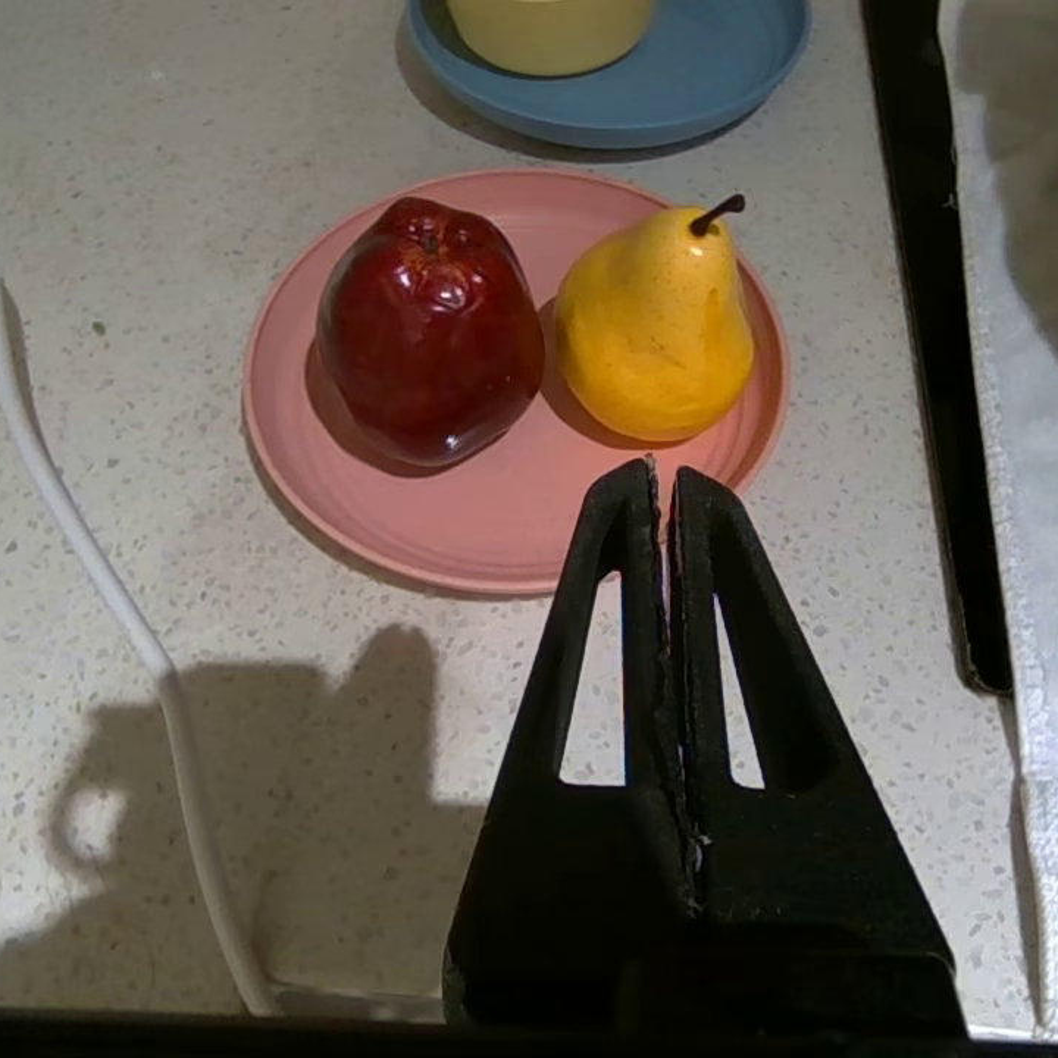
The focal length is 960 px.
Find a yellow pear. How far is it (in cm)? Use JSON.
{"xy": [650, 299], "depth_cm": 30.1}
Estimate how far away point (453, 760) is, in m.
0.306
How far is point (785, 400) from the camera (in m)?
0.347
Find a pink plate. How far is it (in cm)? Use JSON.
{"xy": [468, 526], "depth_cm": 34.2}
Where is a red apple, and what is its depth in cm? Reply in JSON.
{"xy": [428, 310], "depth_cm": 28.8}
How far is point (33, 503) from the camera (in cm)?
35.2
